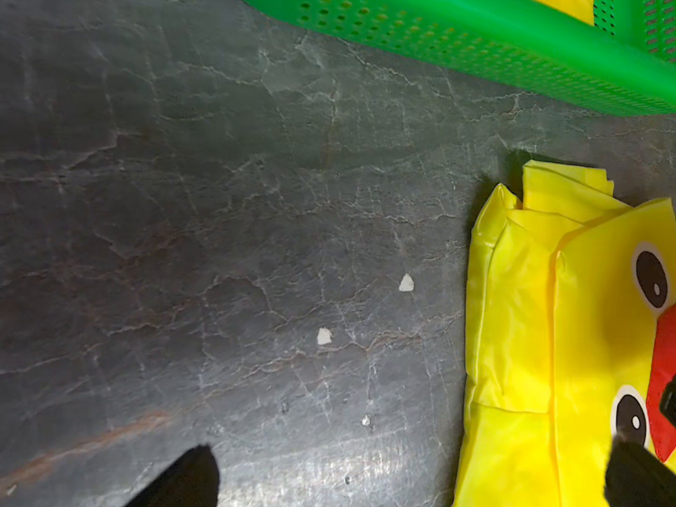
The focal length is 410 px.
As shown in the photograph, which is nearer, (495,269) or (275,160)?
(275,160)

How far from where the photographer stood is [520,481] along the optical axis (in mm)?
217

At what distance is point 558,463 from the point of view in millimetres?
224

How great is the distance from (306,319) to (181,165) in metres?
0.077

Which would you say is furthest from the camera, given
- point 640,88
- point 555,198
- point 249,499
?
point 555,198

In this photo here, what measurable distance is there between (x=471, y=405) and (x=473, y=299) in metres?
0.053

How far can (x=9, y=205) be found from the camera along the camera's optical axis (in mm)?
152

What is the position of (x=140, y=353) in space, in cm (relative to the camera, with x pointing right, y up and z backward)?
(-6.8, -3.3, -16.5)

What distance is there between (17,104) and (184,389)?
0.106 m

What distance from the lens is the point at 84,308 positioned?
0.521ft

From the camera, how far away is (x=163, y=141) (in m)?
0.168

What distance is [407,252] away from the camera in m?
0.209

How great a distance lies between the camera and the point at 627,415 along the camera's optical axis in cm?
24.9

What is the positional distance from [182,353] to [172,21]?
4.72 inches

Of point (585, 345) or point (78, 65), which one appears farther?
point (585, 345)

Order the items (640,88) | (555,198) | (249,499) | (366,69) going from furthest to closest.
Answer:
(555,198), (366,69), (249,499), (640,88)

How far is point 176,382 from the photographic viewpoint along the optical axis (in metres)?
0.169

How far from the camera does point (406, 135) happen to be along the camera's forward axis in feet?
0.685

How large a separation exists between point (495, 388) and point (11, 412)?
196 millimetres

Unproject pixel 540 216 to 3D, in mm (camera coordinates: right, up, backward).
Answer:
(119, 20, -221)

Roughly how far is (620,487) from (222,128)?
17.2 cm

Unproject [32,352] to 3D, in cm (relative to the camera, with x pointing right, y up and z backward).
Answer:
(-9.6, -2.9, -15.4)
